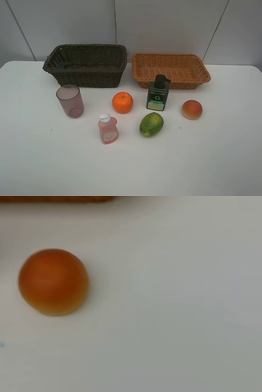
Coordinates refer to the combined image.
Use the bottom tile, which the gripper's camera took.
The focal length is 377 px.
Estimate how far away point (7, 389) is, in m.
0.35
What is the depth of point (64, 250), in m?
0.38
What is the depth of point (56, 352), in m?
0.37
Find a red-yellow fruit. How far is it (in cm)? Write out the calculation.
Location: (53, 280)
Edges: (30, 305), (77, 258)
Size in the image = √((77 - 30)² + (305 - 258)²) = 66 px
Real size ≈ 6.4 cm
Depth = focal length · real size / size in the image = 377 · 6.4 / 66 = 36.6 cm
